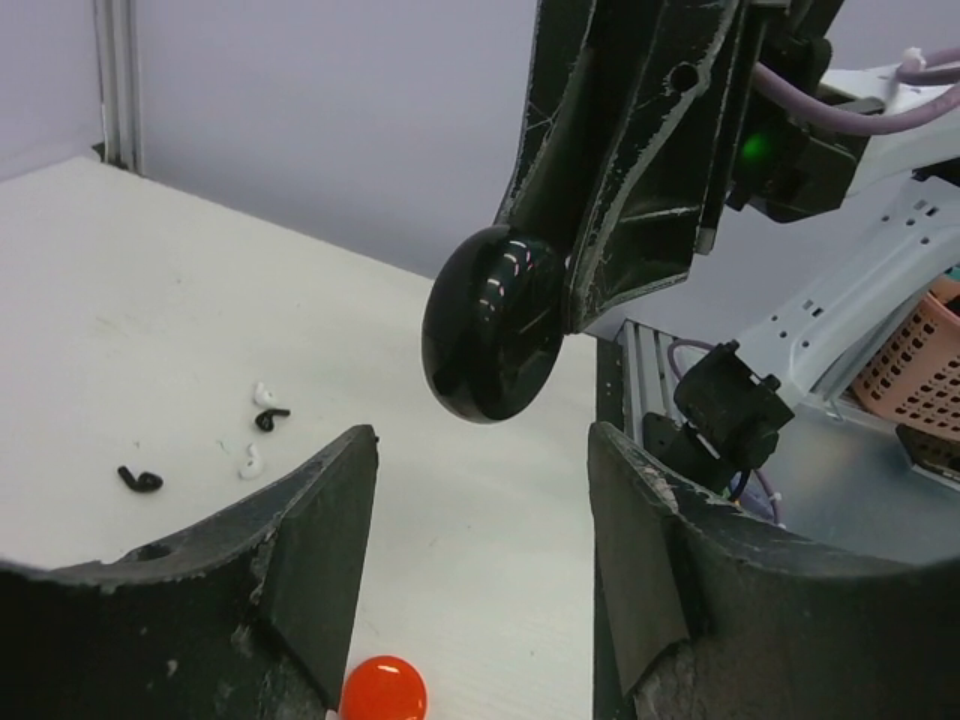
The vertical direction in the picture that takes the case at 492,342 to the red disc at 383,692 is down.
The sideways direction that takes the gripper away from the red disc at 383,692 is right.
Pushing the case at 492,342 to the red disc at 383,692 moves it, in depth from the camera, farther
